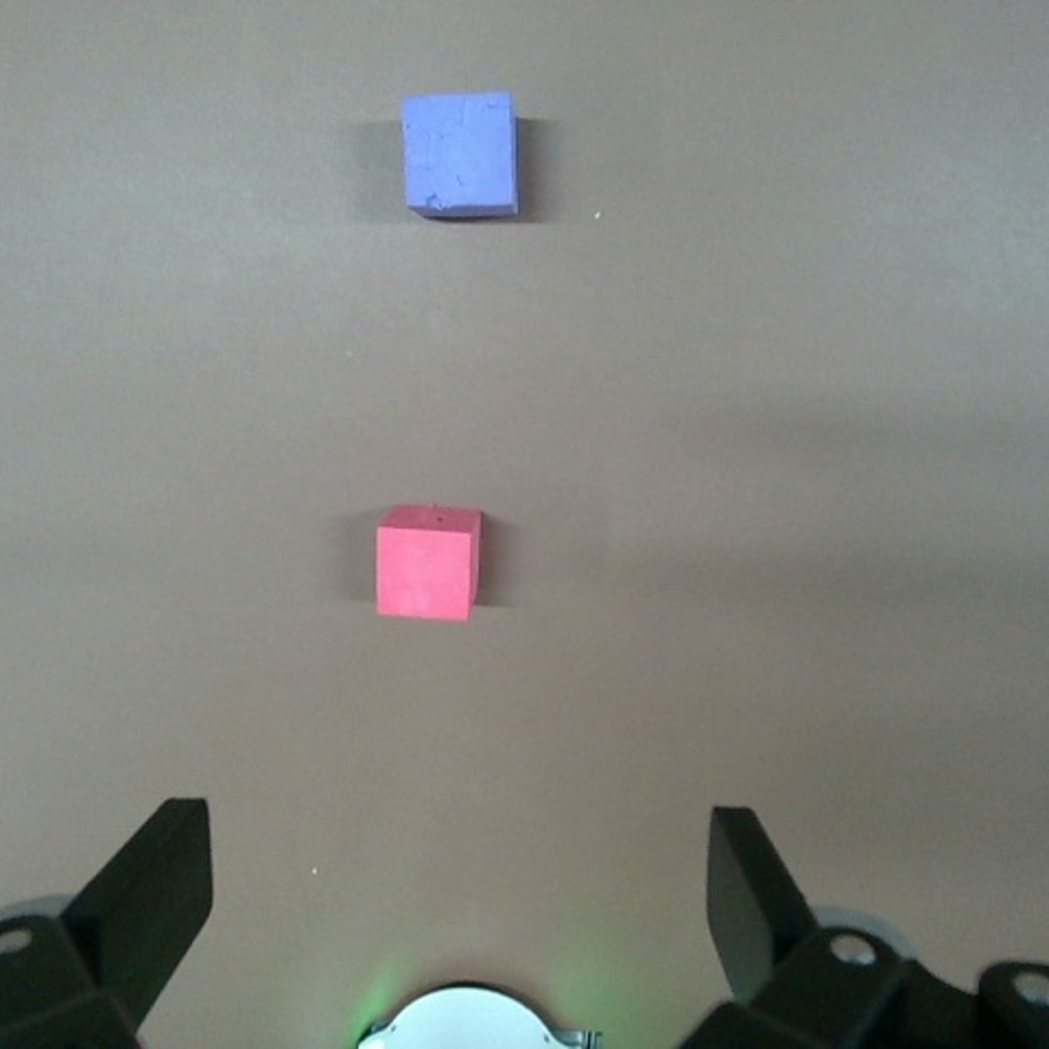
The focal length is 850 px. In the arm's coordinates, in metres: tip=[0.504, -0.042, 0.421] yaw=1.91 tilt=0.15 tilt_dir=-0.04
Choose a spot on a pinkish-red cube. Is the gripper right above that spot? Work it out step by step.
Pinkish-red cube: at (427, 545)
Where the gripper would land: (533, 483)
Gap right in the image ≈ -0.065 m
Gap up in the image ≈ -0.029 m
Image right, in the arm's axes = (cos(yaw), sin(yaw)) = (cos(1.91), sin(1.91)) = (-0.333, 0.943)
Image up, in the arm's axes = (-sin(yaw), cos(yaw)) = (-0.943, -0.333)
Move = gap right × image right + gap up × image up = -0.065 × (-0.333, 0.943) + (-0.029) × (-0.943, -0.333) = (0.049, -0.052) m
New position = tip + move = (0.504, -0.042) + (0.049, -0.052) = (0.553, -0.094) m
Length of the move = √(0.049² + (-0.052)²) = 0.071 m
Lined up (within 0.02 m)? 0.071 ≥ 0.02, so no
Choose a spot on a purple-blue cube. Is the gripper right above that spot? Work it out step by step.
Purple-blue cube: at (460, 136)
Where the gripper would land: (533, 483)
Gap right in the image ≈ -0.034 m
Gap up in the image ≈ 0.208 m
Image right, in the arm's axes = (cos(yaw), sin(yaw)) = (cos(1.91), sin(1.91)) = (-0.333, 0.943)
Image up, in the arm's axes = (-sin(yaw), cos(yaw)) = (-0.943, -0.333)
Move = gap right × image right + gap up × image up = -0.034 × (-0.333, 0.943) + 0.208 × (-0.943, -0.333) = (-0.185, -0.101) m
New position = tip + move = (0.504, -0.042) + (-0.185, -0.101) = (0.319, -0.143) m
Length of the move = √((-0.185)² + (-0.101)²) = 0.211 m
Lined up (within 0.02 m)? 0.211 ≥ 0.02, so no
